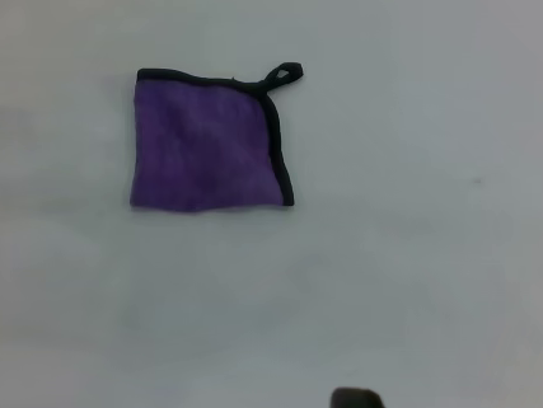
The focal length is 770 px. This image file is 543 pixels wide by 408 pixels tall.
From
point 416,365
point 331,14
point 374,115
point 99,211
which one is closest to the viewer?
point 416,365

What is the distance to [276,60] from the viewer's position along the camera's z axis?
0.630 m

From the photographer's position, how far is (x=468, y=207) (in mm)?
563

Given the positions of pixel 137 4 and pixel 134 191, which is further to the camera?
pixel 137 4

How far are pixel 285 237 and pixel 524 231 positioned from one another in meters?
0.167

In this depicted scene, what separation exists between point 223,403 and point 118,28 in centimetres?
32.9

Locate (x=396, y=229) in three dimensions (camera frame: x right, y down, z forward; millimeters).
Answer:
(87, 18, 549)

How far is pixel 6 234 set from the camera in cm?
52.9

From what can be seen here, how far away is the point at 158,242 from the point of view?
532 mm

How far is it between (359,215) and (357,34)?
0.577 ft

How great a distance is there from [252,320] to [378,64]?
0.249 m

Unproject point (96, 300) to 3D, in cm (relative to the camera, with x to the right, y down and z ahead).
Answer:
(-11.6, 6.4, 50.5)

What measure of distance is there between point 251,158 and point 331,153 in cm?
6.3

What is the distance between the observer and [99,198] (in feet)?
1.800

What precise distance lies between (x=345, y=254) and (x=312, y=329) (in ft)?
0.204

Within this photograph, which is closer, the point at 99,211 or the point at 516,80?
the point at 99,211

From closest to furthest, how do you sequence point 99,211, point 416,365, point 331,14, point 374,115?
point 416,365
point 99,211
point 374,115
point 331,14

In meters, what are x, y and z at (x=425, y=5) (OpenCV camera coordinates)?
(0.129, -0.167, 0.671)

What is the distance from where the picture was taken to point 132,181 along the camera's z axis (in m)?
0.554

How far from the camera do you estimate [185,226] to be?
540 millimetres

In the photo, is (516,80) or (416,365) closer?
(416,365)

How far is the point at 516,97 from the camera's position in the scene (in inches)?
24.47

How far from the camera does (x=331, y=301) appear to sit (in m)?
0.515
